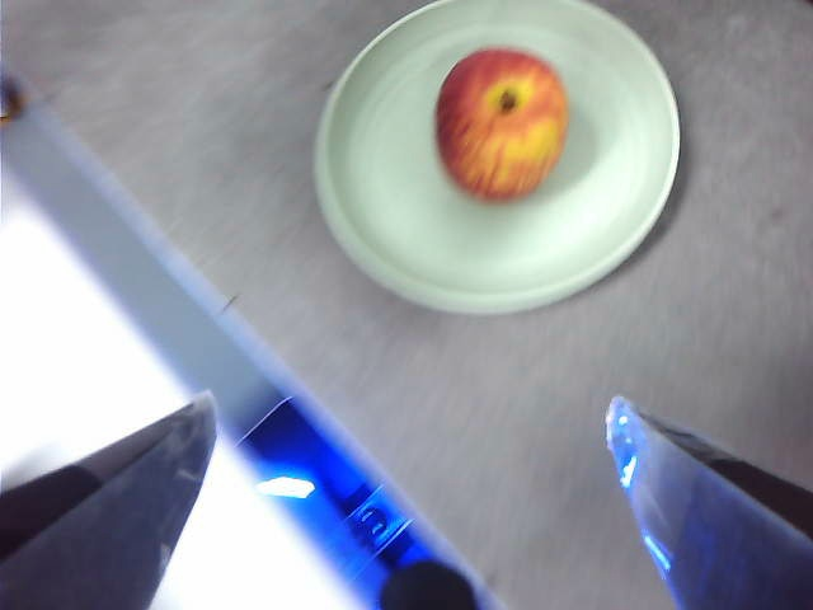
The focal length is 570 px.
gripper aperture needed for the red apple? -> Side to side, the width of the red apple is about 64 millimetres.
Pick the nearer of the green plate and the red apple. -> Comparing the green plate with the red apple, the nearer to the camera is the red apple.
